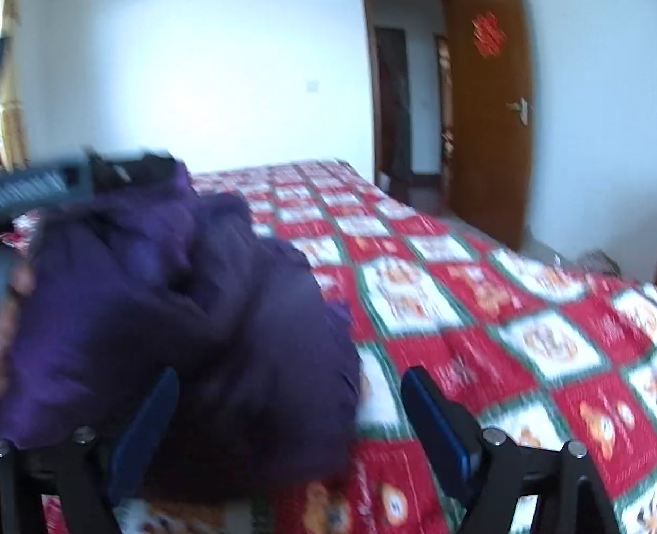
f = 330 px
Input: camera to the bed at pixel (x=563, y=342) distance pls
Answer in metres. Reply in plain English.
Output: 0.21 m from the camera.
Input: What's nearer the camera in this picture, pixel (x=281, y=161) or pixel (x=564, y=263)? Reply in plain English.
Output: Pixel (x=564, y=263).
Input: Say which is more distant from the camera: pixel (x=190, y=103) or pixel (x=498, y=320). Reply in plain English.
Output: That's pixel (x=190, y=103).
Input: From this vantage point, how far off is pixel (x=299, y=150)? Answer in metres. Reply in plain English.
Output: The depth is 2.20 m.
